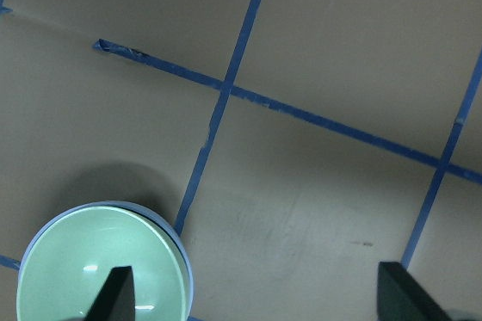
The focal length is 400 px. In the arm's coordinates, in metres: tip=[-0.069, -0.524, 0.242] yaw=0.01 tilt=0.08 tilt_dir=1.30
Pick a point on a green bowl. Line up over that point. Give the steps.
Green bowl: pixel (69, 259)
Going straight down, the gripper lands at: (230, 176)
Offset right in the image ≈ -0.159 m
Offset up in the image ≈ -0.073 m
Image right, in the arm's axes = (cos(yaw), sin(yaw)) = (cos(0.01), sin(0.01)) = (1.000, 0.010)
Image up, in the arm's axes = (-sin(yaw), cos(yaw)) = (-0.010, 1.000)
Move = offset right × image right + offset up × image up = -0.159 × (1.000, 0.010) + (-0.073) × (-0.010, 1.000) = (-0.158, -0.075) m
Target = tip + move = (-0.069, -0.524) + (-0.158, -0.075) = (-0.227, -0.599) m
Distance to move = √((-0.158)² + (-0.075)²) = 0.175 m
Already lined up (within 0.02 m)? 0.175 ≥ 0.02, so no
